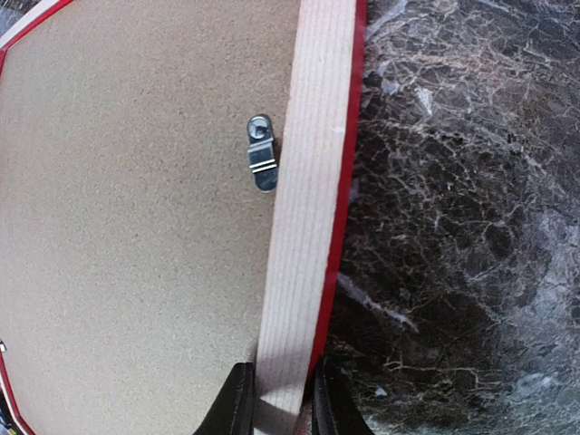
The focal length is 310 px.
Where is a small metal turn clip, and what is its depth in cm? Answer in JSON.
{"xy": [261, 164], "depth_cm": 9.5}
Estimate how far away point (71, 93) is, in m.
0.133
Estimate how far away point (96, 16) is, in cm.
12.7
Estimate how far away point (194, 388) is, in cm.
11.4
